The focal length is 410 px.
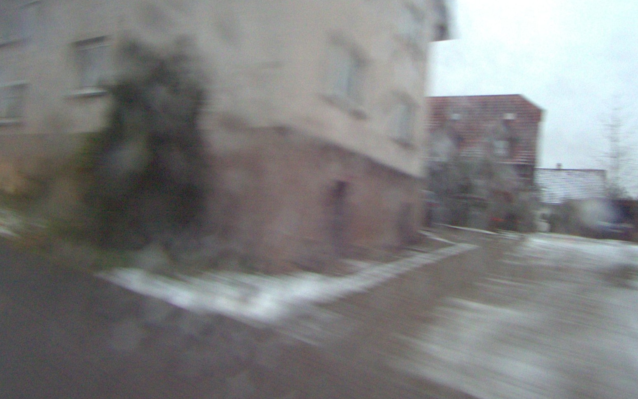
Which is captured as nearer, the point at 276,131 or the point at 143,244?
the point at 143,244

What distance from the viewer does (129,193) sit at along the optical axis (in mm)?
5777

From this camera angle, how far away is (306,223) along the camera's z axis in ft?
25.3

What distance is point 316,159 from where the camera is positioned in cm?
789

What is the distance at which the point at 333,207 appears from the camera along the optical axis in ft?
29.6

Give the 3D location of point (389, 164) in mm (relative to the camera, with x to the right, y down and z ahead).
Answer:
(2048, -981, 11574)

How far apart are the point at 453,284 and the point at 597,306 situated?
2329 millimetres

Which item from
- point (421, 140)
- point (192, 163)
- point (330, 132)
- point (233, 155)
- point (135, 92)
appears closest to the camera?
point (135, 92)

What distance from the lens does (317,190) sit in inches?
315

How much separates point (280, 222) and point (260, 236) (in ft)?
1.33

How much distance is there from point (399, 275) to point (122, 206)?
4.89 m

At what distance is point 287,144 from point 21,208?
7.20m

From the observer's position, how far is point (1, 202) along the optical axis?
10479mm

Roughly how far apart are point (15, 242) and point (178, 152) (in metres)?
2.96

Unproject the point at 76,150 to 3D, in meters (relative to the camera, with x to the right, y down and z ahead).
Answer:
(-3.62, -0.70, 6.33)

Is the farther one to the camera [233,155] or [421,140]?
[421,140]

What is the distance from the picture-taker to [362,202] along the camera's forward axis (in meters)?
9.85

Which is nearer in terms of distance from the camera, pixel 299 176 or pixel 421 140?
pixel 299 176

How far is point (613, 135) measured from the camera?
1139 inches

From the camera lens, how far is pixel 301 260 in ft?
25.0

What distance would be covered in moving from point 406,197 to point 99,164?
347 inches

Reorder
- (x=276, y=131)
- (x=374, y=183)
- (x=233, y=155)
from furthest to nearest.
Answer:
(x=374, y=183), (x=233, y=155), (x=276, y=131)

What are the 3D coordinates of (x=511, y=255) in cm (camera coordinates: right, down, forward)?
(583, 165, 1199)
